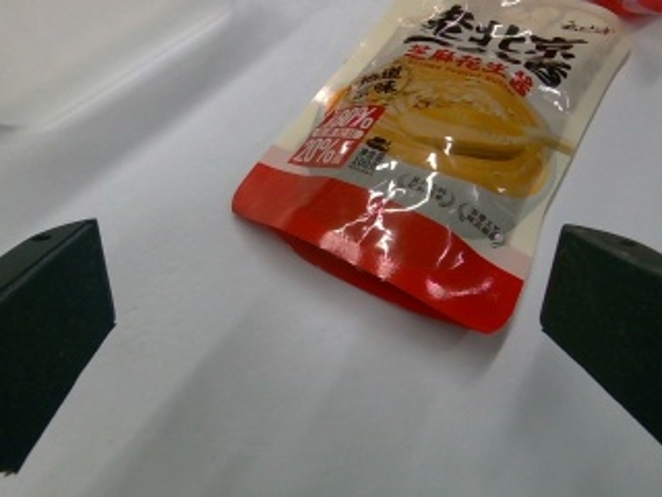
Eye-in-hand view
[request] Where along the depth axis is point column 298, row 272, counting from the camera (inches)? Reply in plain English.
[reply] The distance between the lens and point column 298, row 272 is 5 in.
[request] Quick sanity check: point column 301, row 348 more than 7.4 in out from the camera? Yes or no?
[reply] No
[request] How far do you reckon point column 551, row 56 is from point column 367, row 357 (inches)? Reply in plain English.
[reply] A straight line from point column 551, row 56 to point column 367, row 357 would be 5 in long.
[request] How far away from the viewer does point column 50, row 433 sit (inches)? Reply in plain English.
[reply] Point column 50, row 433 lies at roughly 4 in from the camera.
